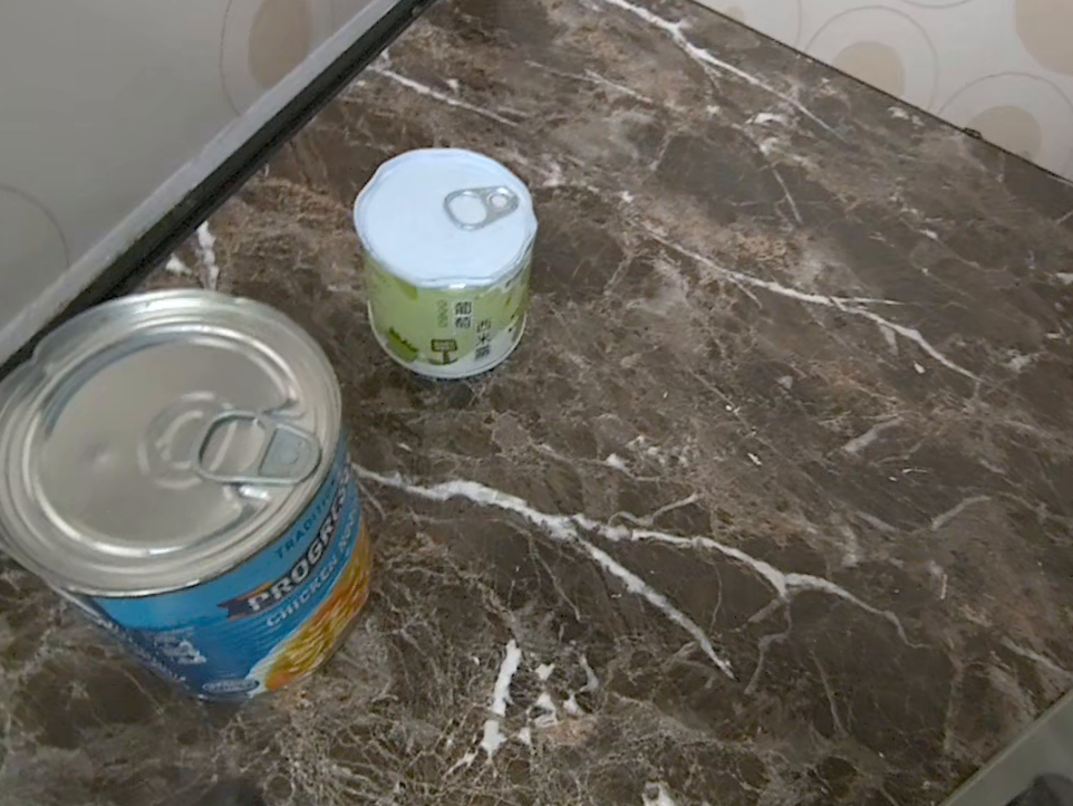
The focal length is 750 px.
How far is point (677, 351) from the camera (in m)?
0.388
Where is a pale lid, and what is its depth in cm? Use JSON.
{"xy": [441, 205], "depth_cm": 32.1}
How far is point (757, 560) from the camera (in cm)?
33.8
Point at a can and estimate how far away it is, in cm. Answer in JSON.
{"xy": [158, 451], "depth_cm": 19.8}
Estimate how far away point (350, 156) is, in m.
0.405
